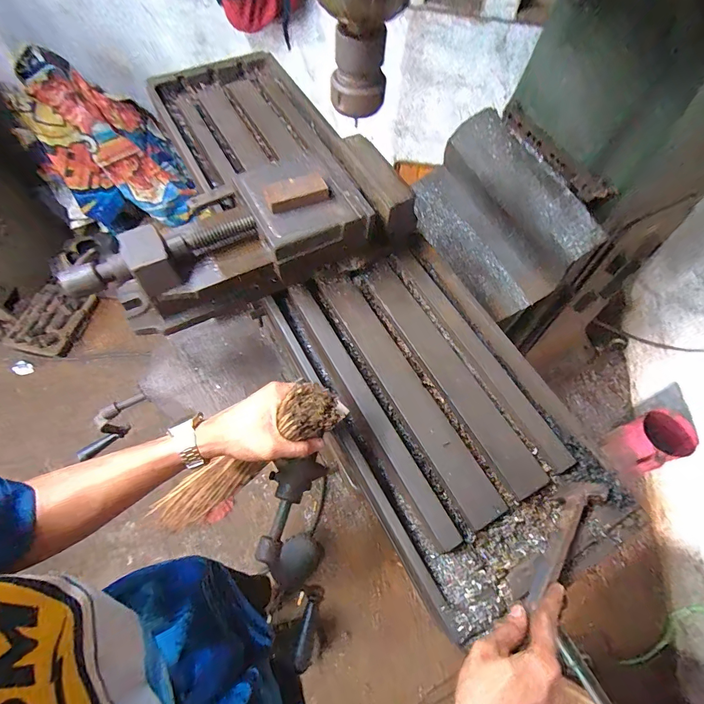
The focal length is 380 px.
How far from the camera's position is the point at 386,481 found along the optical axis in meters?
0.47

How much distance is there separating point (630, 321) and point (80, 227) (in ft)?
7.75

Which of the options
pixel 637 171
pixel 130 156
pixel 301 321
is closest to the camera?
pixel 301 321

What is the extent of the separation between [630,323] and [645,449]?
0.61 meters

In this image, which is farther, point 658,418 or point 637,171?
point 658,418

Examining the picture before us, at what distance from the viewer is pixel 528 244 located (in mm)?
761

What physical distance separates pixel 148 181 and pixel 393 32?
1.08 metres

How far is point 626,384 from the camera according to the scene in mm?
1586

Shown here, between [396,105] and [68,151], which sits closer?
[68,151]

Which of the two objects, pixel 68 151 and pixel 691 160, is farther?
pixel 68 151

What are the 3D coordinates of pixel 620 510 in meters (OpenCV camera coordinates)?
(0.305, 0.180, 0.434)

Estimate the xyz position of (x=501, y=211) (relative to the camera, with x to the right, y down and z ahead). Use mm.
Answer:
(306, -288, 781)

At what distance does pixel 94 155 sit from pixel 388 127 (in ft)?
3.77

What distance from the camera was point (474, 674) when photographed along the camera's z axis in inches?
11.99

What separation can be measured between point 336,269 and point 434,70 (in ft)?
4.44

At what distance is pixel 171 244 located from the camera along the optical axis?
45.1 cm

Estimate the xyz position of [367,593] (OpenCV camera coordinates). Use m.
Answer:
(0.050, 0.789, 1.251)

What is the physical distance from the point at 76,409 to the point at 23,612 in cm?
148.8

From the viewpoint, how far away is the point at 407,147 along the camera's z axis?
1.67 m

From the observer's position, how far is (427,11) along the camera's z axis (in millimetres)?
1308

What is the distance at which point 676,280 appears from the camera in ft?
4.74

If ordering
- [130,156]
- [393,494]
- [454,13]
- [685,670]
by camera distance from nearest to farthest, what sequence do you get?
1. [393,494]
2. [685,670]
3. [454,13]
4. [130,156]

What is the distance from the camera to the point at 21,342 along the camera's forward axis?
1.50 m
